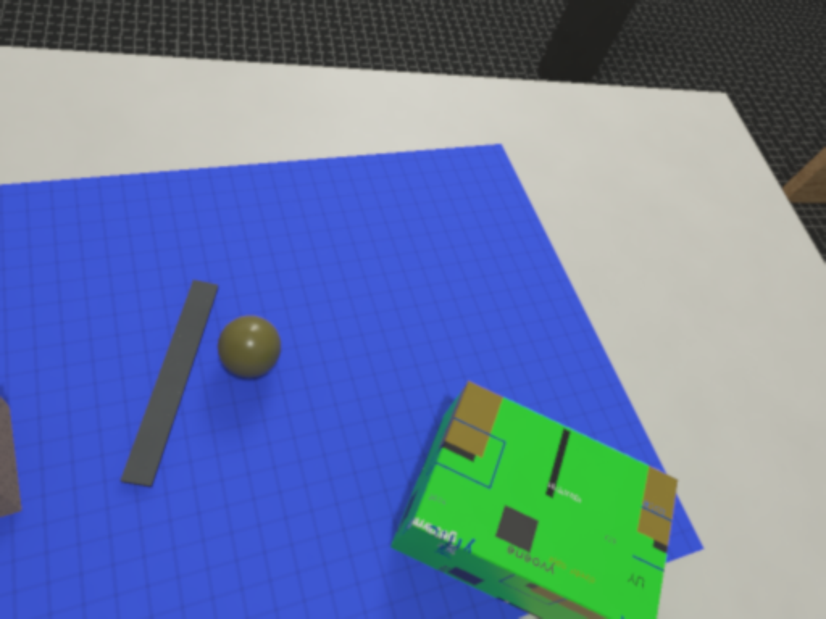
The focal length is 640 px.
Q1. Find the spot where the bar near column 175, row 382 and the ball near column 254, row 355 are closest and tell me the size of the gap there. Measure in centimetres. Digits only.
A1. 1.7

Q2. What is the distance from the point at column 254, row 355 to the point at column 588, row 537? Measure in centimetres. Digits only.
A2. 21.9

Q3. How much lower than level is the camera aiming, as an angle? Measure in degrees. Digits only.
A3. 56

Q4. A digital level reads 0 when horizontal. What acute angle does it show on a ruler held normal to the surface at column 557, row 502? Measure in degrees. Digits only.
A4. 90

